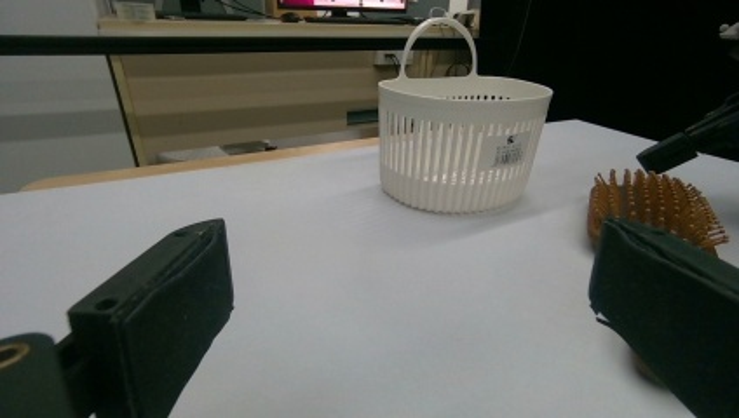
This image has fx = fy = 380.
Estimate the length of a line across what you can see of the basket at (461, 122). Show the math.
Real size ≈ 14.5 cm
Edge pixels: (378, 98), (538, 143)
Size in the image = √((538 − 378)² + (143 − 98)²) = 166 px
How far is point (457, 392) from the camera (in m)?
0.176
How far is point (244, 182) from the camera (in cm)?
38.9
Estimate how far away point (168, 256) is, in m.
0.070
